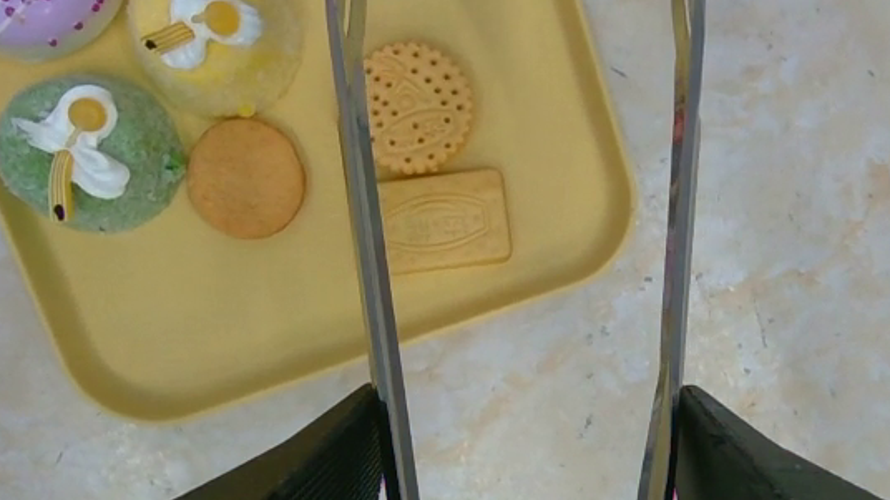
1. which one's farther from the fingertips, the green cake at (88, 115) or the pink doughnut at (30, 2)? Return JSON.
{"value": "pink doughnut"}
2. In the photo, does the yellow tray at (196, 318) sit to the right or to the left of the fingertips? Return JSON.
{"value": "left"}
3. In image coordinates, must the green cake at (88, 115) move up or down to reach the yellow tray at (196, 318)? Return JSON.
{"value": "down"}
